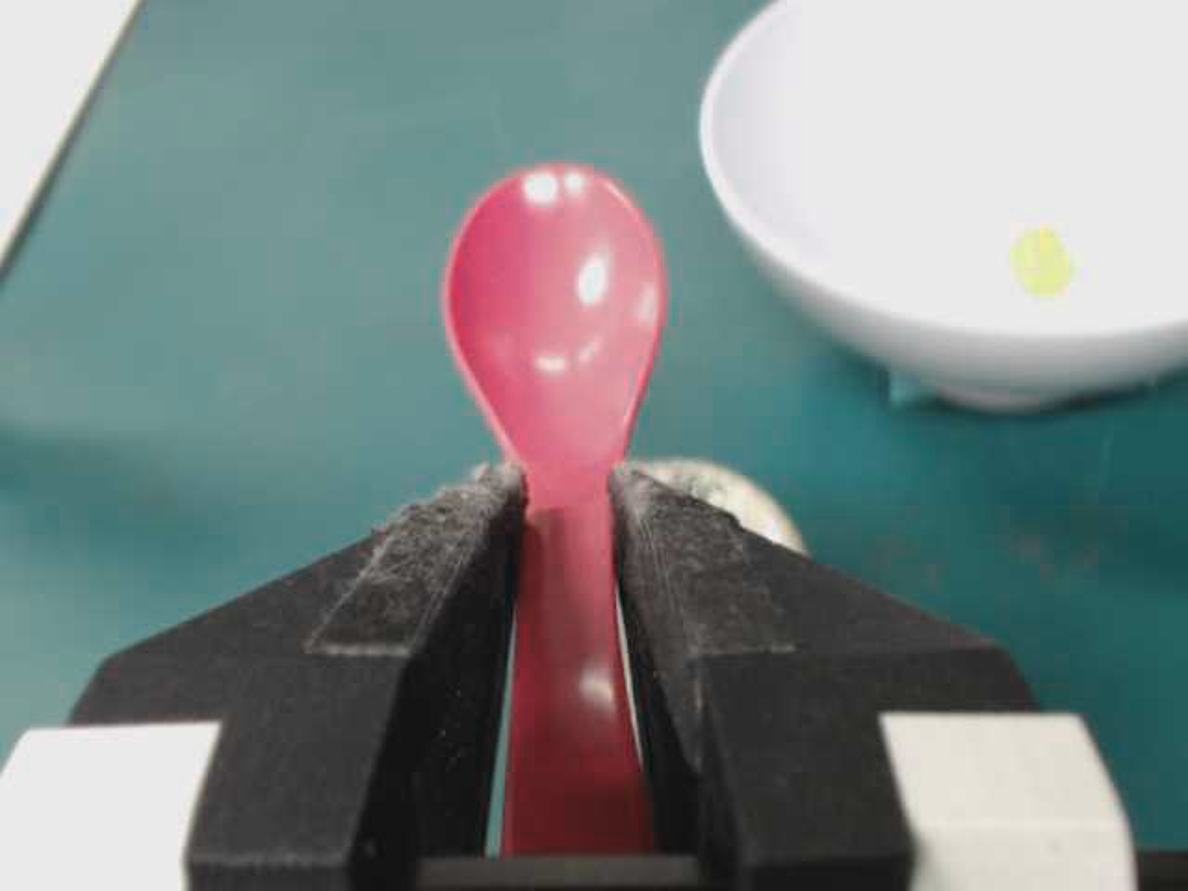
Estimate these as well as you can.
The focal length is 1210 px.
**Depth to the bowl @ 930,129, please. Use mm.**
about 347 mm

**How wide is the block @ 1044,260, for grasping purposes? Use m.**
about 0.015 m

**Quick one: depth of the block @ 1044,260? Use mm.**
about 321 mm

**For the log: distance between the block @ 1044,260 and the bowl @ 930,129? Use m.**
about 0.054 m

